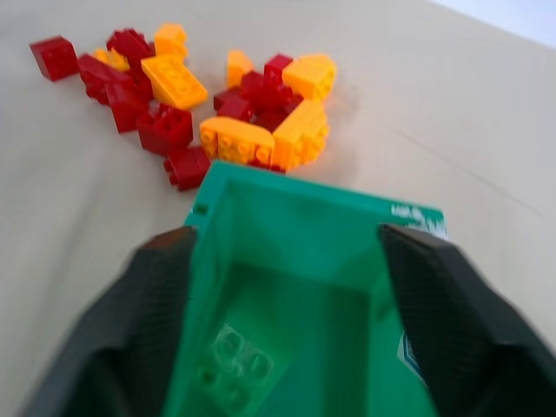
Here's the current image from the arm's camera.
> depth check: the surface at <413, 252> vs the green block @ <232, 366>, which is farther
The green block @ <232, 366> is more distant.
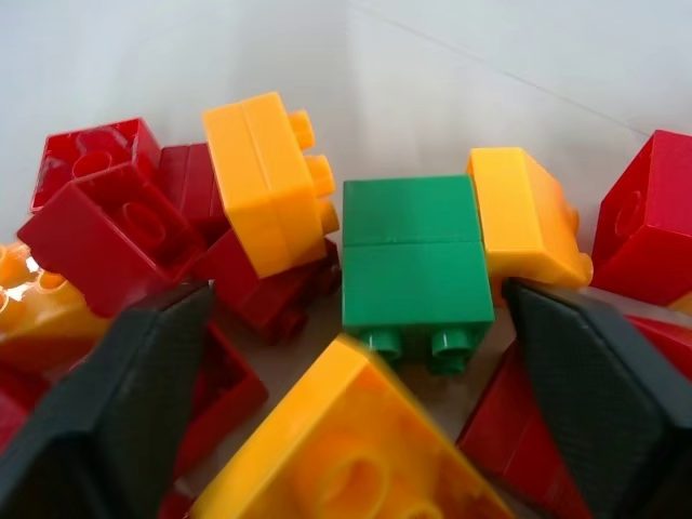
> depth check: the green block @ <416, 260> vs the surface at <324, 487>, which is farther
The green block @ <416, 260> is more distant.
